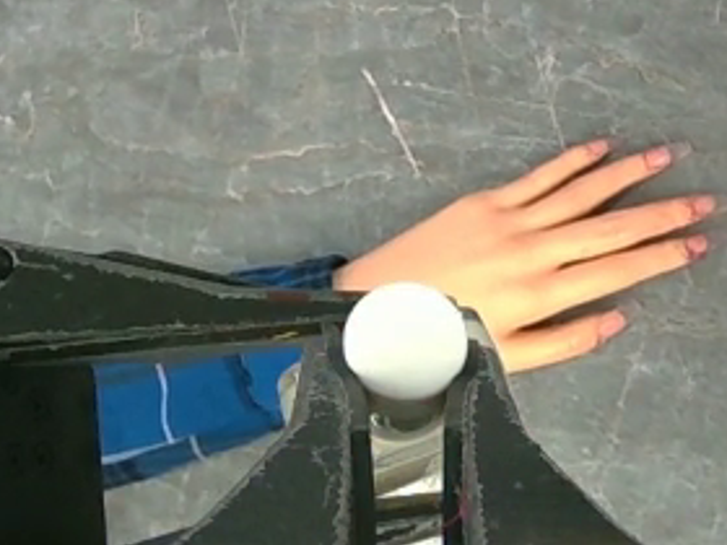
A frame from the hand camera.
What's the camera depth reading for the point at (167, 476), in mm?

577

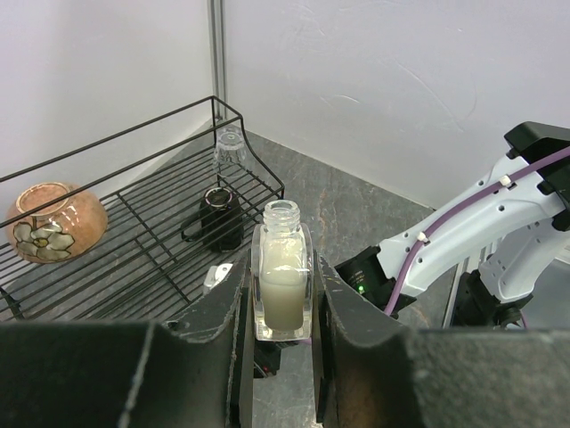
What's the camera depth reading for the point at (255, 307), in mm?

116

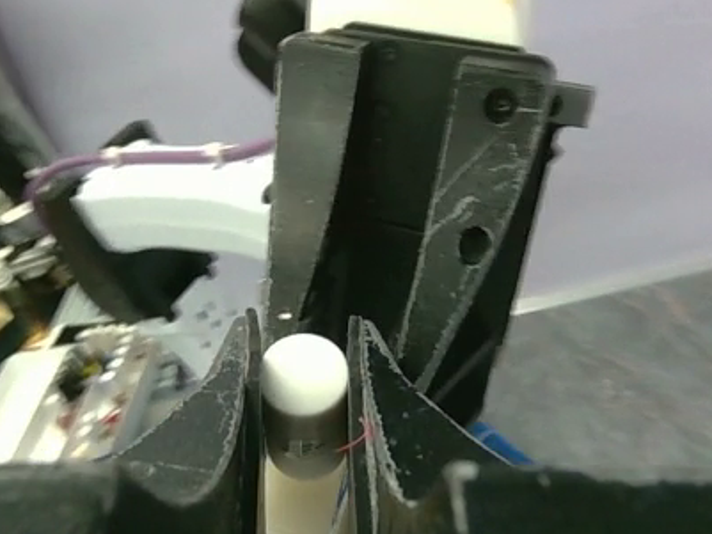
What's the camera depth reading for the point at (341, 220), in mm?

179

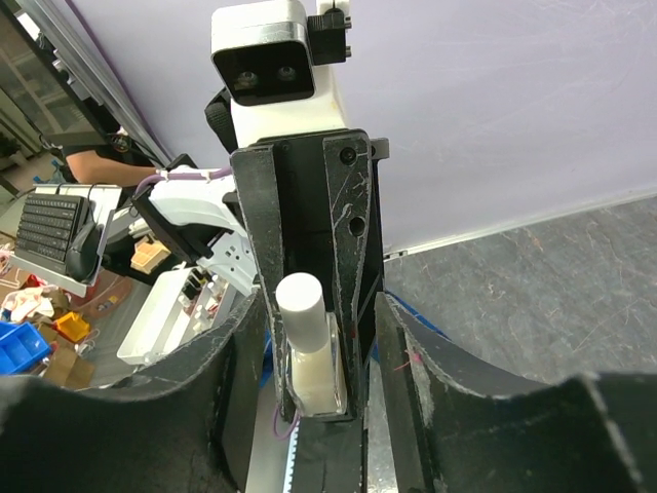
What's the camera depth reading for the point at (389, 51), in mm?

640

